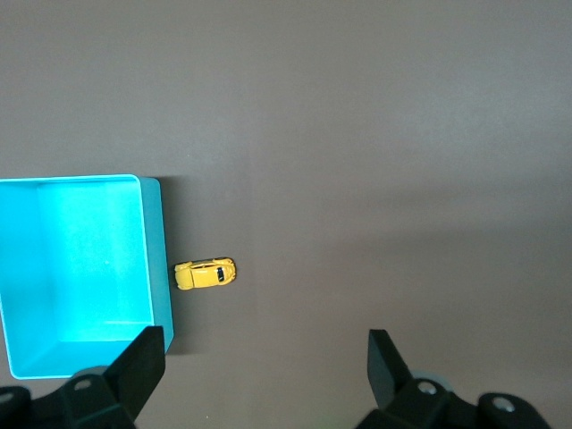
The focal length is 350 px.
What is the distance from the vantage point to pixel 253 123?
1.925ft

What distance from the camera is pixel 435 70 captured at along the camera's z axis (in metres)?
0.571

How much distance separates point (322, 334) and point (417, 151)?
1.216ft

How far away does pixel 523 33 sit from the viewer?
56.0 cm

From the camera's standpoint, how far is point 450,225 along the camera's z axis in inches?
24.01

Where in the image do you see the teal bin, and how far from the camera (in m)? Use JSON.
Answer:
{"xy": [161, 260], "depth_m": 0.593}

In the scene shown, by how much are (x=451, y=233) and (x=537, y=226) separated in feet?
0.500

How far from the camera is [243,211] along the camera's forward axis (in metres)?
0.610

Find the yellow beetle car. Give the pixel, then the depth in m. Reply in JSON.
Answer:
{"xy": [205, 273], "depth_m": 0.600}

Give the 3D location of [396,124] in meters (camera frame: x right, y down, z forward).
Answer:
(0.182, -0.159, 0.585)

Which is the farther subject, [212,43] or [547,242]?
[547,242]

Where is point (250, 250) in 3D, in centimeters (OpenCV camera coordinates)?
(-6.8, 5.8, 62.1)

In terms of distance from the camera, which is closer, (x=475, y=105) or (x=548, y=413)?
(x=475, y=105)

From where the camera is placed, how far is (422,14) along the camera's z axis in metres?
0.558

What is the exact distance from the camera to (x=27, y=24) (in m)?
0.566

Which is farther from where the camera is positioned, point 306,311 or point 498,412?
point 306,311

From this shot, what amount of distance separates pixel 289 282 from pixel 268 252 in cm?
6.7

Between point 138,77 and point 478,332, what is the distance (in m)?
0.756

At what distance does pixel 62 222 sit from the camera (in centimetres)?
61.9
